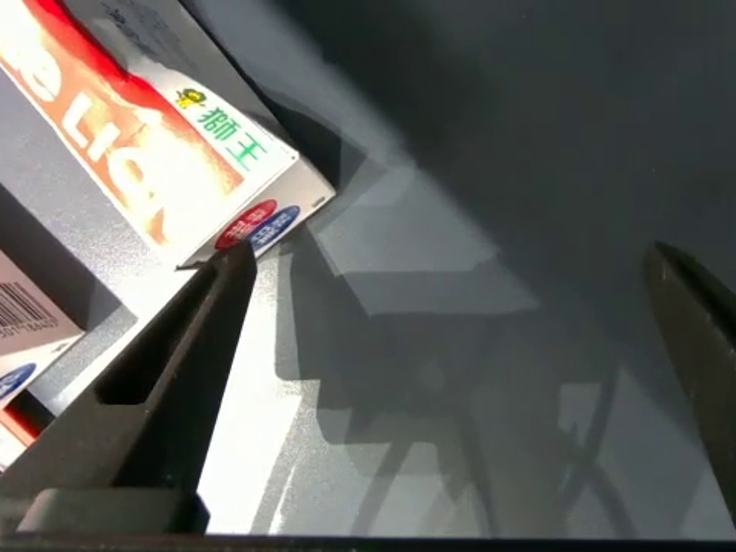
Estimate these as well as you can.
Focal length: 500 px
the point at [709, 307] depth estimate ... 4 inches
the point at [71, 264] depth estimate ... 6 inches
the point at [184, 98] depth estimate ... 5 inches
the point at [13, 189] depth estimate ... 6 inches
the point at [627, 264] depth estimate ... 7 inches
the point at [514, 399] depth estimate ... 6 inches
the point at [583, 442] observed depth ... 6 inches
